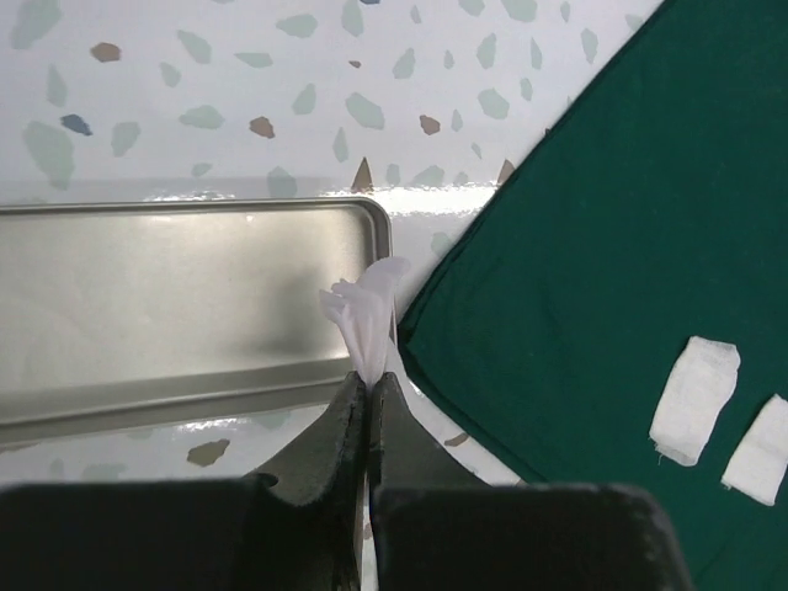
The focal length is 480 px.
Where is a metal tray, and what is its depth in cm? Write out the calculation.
Pixel: (149, 313)
Endpoints: (191, 202), (197, 418)
Span in the image = √((197 − 191)² + (418 − 202)²) = 216 px
Actual span ≈ 9.8 cm
Distance from the camera = focal length × actual span ÷ span in the image = 480 × 9.8 ÷ 216 = 21.8 cm
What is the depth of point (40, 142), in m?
0.190
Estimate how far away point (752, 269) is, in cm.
29.6
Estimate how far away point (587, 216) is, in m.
0.259
